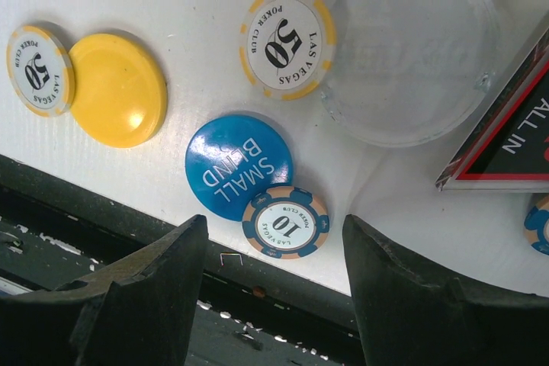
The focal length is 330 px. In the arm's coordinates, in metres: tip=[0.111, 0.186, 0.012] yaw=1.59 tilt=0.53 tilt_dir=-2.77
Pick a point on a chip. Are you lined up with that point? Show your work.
Chip: at (286, 220)
Going straight down, the gripper lands at: (275, 220)
Gap right in the image ≈ 0.005 m
Gap up in the image ≈ -0.001 m
Image right, in the arm's axes = (cos(yaw), sin(yaw)) = (cos(1.59), sin(1.59)) = (-0.019, 1.000)
Image up, in the arm's axes = (-sin(yaw), cos(yaw)) = (-1.000, -0.019)
Move = gap right × image right + gap up × image up = 0.005 × (-0.019, 1.000) + (-0.001) × (-1.000, -0.019) = (0.001, 0.005) m
New position = tip + move = (0.111, 0.186) + (0.001, 0.005) = (0.112, 0.191) m
Length of the move = √(0.001² + 0.005²) = 0.005 m
Lined up (within 0.02 m)? 0.005 < 0.02, so yes
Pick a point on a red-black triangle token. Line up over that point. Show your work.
Red-black triangle token: at (541, 144)
Going straight down, the gripper lands at: (275, 220)
Gap right in the image ≈ 0.099 m
Gap up in the image ≈ 0.040 m
Image right, in the arm's axes = (cos(yaw), sin(yaw)) = (cos(1.59), sin(1.59)) = (-0.019, 1.000)
Image up, in the arm's axes = (-sin(yaw), cos(yaw)) = (-1.000, -0.019)
Move = gap right × image right + gap up × image up = 0.099 × (-0.019, 1.000) + 0.040 × (-1.000, -0.019) = (-0.042, 0.098) m
New position = tip + move = (0.111, 0.186) + (-0.042, 0.098) = (0.069, 0.284) m
Length of the move = √((-0.042)² + 0.098²) = 0.107 m
Lined up before moving (within 0.02 m)? 0.107 ≥ 0.02, so no
